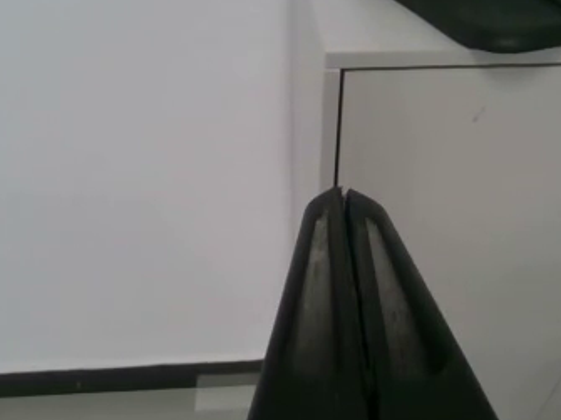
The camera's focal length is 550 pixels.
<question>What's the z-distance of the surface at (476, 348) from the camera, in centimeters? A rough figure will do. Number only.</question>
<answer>47</answer>
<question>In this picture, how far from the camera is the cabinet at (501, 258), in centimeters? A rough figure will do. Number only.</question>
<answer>39</answer>
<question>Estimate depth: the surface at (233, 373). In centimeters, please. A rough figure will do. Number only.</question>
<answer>91</answer>
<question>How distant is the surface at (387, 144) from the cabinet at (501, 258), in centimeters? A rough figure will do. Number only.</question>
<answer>14</answer>
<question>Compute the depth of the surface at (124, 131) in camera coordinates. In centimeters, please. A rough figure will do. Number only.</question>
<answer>62</answer>
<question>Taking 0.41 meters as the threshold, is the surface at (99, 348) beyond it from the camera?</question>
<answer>yes</answer>
